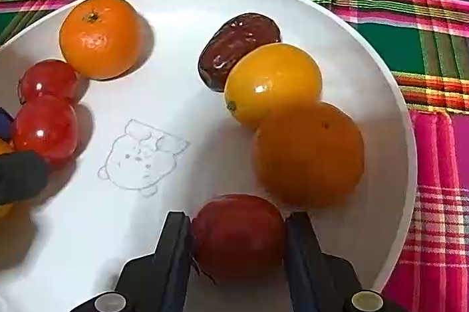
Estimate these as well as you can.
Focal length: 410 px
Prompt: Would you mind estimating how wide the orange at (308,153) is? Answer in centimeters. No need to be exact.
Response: 4cm

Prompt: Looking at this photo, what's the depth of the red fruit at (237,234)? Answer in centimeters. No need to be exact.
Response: 11cm

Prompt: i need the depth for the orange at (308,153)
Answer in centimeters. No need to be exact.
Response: 12cm

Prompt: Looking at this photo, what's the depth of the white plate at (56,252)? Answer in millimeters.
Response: 136mm

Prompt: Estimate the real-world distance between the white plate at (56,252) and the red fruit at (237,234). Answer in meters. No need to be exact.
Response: 0.07m

